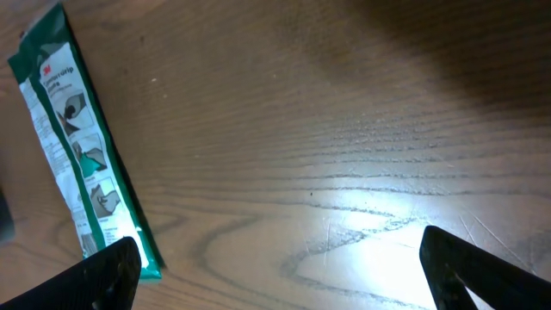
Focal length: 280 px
1. Cropping in from just one edge, from which edge, top or bottom, would the green packet at pixel column 46, row 64 survive longer than the barcode at pixel column 89, row 242?
bottom
2. If you read the photo like a line of English text, does the barcode at pixel column 89, row 242 come after or before the middle?
before
